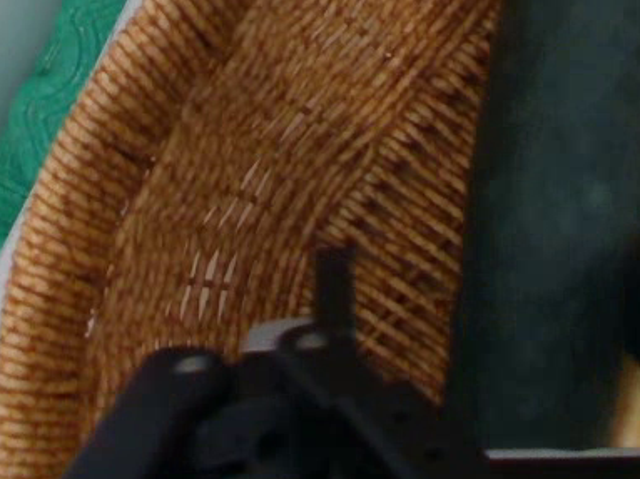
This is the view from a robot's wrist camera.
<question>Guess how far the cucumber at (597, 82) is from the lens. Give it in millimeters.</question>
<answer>Approx. 194mm.</answer>
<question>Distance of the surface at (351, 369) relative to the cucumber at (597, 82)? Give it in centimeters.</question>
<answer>Approx. 9.1cm.</answer>
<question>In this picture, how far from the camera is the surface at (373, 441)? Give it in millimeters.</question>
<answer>Approx. 116mm.</answer>
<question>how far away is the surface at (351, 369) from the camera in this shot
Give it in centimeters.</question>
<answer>Approx. 13.5cm.</answer>
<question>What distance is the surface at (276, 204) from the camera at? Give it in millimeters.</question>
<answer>Approx. 249mm.</answer>
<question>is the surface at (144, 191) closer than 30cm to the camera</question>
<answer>Yes.</answer>
